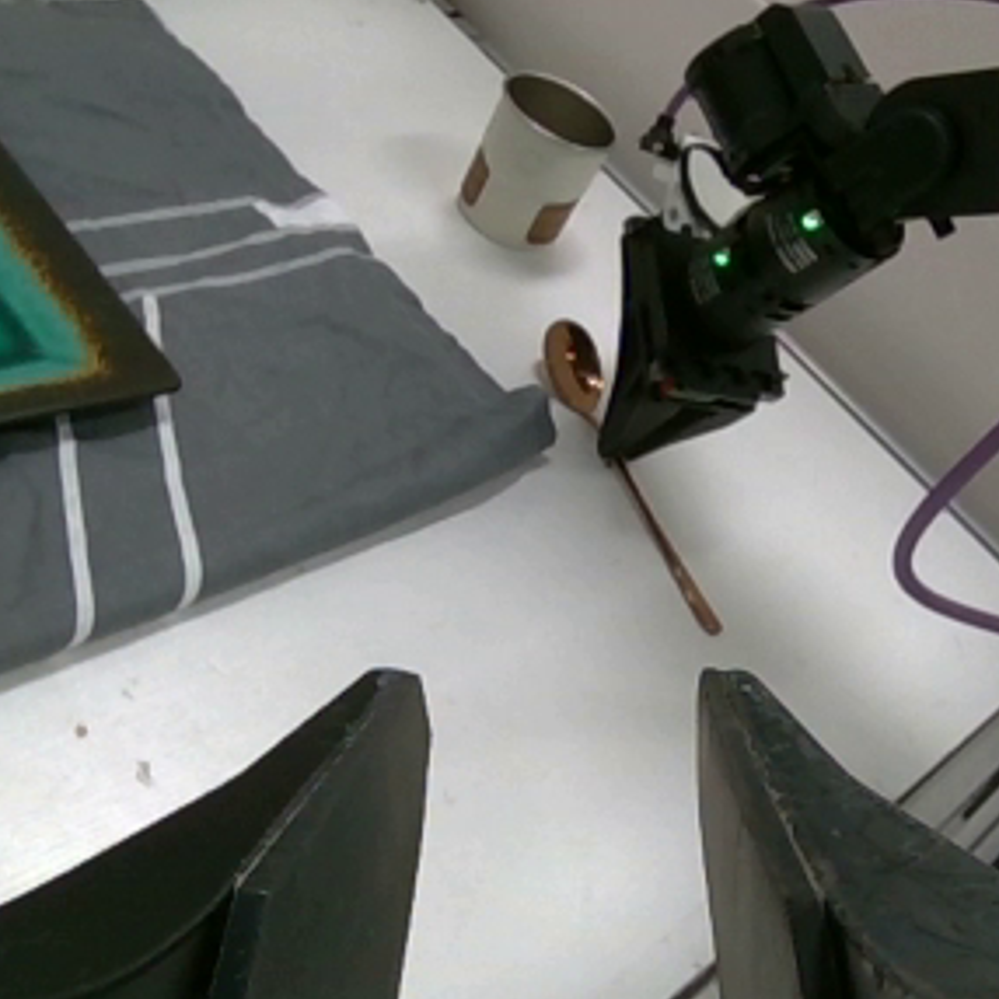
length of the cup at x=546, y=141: 106mm
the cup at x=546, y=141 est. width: 66mm
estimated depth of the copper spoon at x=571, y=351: 764mm
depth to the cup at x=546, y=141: 797mm
